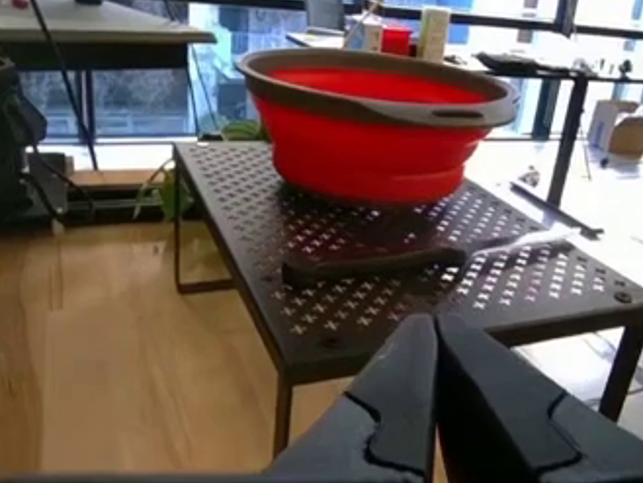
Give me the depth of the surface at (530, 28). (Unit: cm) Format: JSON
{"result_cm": 408}

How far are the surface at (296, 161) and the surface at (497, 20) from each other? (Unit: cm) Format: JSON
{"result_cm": 397}

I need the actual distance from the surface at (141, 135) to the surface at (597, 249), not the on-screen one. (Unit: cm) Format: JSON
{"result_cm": 250}

